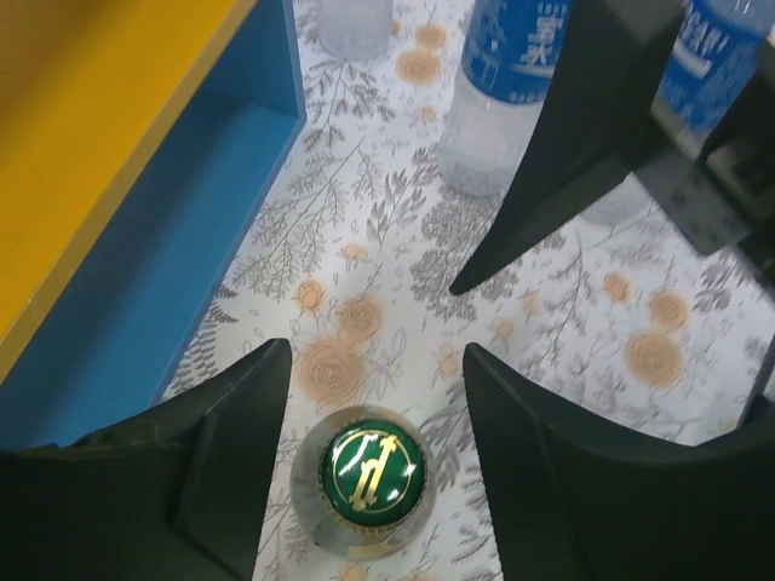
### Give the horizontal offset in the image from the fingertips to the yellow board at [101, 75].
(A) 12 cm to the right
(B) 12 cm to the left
(B) 12 cm to the left

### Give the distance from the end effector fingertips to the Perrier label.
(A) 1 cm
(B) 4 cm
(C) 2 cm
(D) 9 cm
(B) 4 cm

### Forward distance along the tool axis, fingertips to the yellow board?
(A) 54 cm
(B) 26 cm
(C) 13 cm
(C) 13 cm

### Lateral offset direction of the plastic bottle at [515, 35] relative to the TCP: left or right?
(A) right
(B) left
(A) right

